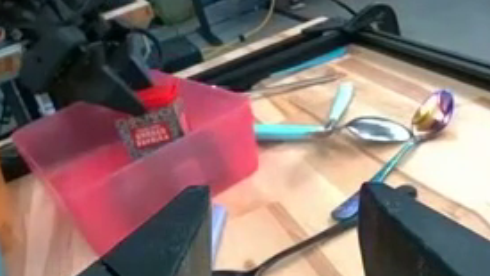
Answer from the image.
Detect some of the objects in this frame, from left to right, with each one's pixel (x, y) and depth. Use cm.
1. pink plastic bin: [79, 154], 70.0 cm
2. metal spoon: [367, 129], 52.3 cm
3. metal spoon: [435, 114], 49.8 cm

